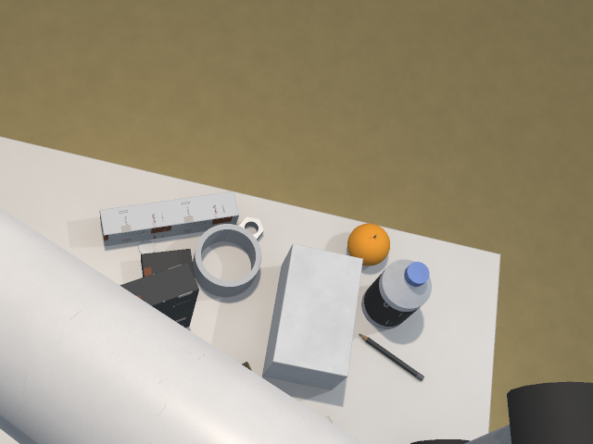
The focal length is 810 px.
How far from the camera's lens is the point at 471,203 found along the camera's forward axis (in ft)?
7.828

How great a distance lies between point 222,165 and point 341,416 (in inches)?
50.18

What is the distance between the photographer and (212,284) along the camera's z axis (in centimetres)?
110.2

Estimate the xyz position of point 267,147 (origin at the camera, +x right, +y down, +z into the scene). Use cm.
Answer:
(-8.4, -21.4, 232.7)

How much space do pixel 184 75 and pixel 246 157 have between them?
0.314 m

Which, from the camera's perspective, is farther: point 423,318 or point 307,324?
point 423,318

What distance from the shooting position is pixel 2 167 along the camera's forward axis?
115.1cm

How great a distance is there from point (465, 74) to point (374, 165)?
0.469 meters

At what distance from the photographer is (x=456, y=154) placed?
2.440 m

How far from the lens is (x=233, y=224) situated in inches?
46.23

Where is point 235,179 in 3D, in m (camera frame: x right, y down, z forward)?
(-0.170, -0.118, 2.269)

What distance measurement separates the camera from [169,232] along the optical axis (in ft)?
3.754

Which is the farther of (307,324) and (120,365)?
(307,324)

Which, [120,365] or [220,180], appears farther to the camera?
[220,180]

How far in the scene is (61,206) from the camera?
3.761 feet

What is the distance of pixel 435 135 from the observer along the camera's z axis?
2.453 m

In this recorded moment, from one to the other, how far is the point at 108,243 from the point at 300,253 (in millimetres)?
271
